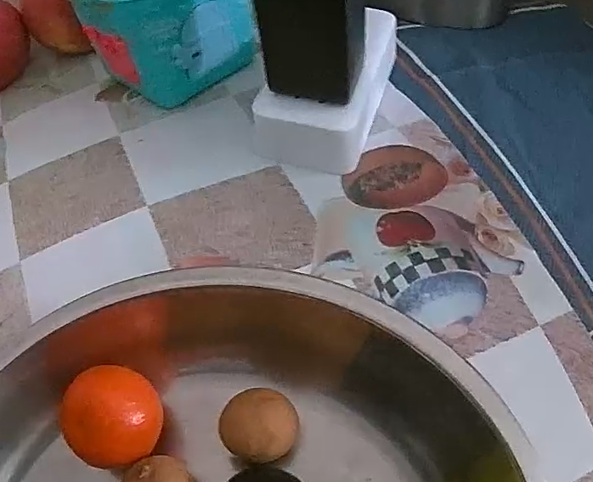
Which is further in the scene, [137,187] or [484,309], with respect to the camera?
[137,187]

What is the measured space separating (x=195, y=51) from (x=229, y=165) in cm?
6.7

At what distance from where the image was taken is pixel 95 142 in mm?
273

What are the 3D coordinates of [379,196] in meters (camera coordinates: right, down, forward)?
(0.039, -0.022, 0.242)

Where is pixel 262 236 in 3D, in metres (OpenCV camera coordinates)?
(-0.015, -0.002, 0.230)

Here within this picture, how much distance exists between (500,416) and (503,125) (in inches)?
7.07

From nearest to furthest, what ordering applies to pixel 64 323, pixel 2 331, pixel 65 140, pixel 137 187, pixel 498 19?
pixel 64 323 < pixel 2 331 < pixel 137 187 < pixel 65 140 < pixel 498 19

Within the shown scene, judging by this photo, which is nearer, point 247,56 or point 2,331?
point 2,331

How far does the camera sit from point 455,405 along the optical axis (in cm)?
15.8

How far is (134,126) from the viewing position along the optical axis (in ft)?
0.913

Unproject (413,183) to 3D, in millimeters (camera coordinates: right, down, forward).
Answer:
(56, -29, 247)

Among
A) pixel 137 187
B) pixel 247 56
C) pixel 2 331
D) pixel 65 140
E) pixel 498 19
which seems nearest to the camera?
pixel 2 331

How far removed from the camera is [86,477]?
16.8 cm

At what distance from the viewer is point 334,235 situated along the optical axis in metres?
0.229

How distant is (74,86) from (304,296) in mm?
230

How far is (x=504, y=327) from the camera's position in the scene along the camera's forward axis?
20.3cm

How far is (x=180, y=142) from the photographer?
26.8 cm

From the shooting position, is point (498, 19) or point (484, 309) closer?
point (484, 309)

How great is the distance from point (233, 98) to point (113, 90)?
77 millimetres

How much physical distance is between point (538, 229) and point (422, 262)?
0.213 feet

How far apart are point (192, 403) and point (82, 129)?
181 millimetres

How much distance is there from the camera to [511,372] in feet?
0.627

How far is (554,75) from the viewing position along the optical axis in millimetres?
307
